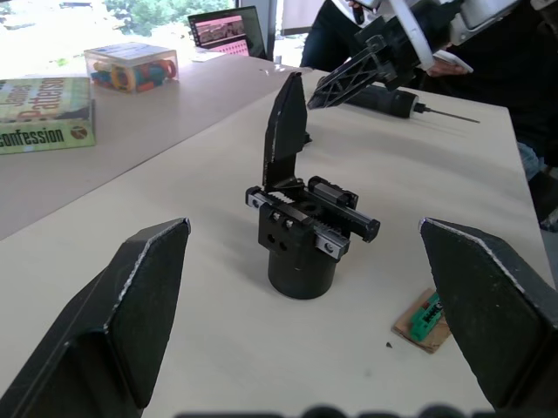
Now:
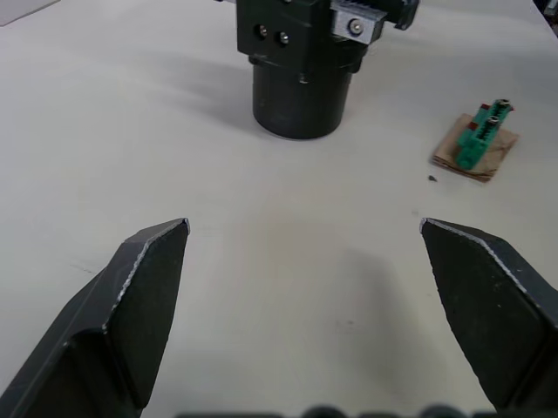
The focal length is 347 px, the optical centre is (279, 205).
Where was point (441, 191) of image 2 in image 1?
[395, 355]
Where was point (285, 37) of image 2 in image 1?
[286, 246]
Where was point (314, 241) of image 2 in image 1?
[286, 387]
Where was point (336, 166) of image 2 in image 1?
[318, 326]
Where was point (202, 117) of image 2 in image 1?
[231, 271]
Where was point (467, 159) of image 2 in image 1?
[416, 334]
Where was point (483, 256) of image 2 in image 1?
on the gripper
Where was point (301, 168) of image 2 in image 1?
[291, 324]
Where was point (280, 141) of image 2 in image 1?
[282, 298]
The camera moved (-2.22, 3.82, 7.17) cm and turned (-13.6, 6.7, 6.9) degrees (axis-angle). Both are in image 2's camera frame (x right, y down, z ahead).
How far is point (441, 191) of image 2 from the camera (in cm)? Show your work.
Match in image 1: (395, 355)
Lens distortion: small
Corrected for the turn = (395, 355) rotated by (13.6, -6.7, -6.9) degrees = (356, 251)
Disparity in x = 356 - 441 = -85 px
Pixels from centre = 356 - 279 = 77 px
Depth = (focal length * move right - pixels from centre * move ahead) / disparity = (347 * (-2.22) - 77 * 7.17) / (-85) = (-770.34 - 552.09) / (-85) = -1322.43 / (-85) = 15.6 cm
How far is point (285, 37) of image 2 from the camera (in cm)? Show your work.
Match in image 1: (286, 246)
Lens distortion: small
Corrected for the turn = (286, 246) rotated by (13.6, -6.7, -6.9) degrees = (245, 165)
Disparity in y = 165 - 37 = 128 px
Pixels from centre = 165 - 205 = -40 px
Depth = (focal length * move down - pixels from centre * move ahead) / disparity = (347 * 3.82 - (-40) * 7.17) / 128 = (1325.54 - (-286.8)) / 128 = 1612.34 / 128 = 12.6 cm
